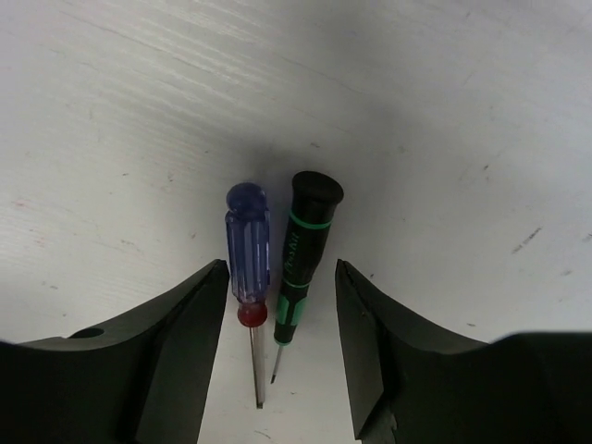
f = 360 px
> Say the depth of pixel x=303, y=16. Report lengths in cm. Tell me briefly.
The camera's distance to pixel x=303, y=16 comes out to 10.5 centimetres.
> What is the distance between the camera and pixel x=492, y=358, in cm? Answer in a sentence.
From the viewpoint of this photo, pixel x=492, y=358 is 3.8 centimetres away.
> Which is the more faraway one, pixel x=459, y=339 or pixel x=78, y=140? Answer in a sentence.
Between pixel x=459, y=339 and pixel x=78, y=140, the one lying at greater depth is pixel x=78, y=140.
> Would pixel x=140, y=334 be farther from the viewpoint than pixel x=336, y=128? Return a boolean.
False
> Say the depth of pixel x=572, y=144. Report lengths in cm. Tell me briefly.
The depth of pixel x=572, y=144 is 12.3 centimetres.
